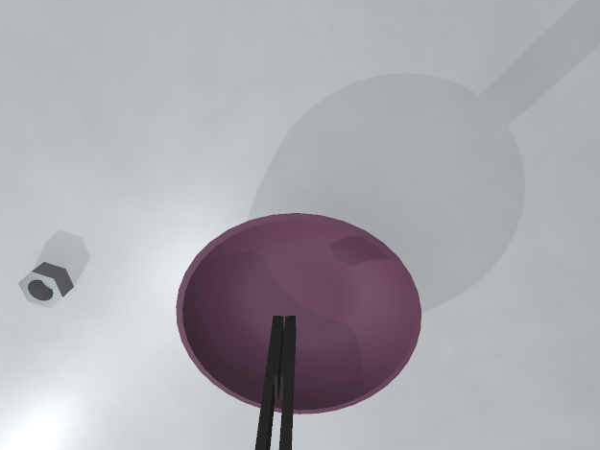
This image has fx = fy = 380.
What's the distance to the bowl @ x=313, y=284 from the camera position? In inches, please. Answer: 7.6 in.
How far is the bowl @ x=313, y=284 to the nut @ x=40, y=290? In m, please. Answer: 0.142 m.
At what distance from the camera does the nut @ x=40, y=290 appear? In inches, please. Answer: 7.8 in.
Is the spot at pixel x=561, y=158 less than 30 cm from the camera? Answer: Yes.
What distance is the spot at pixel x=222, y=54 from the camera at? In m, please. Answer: 0.155 m.
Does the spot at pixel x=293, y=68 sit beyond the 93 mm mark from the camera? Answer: Yes.
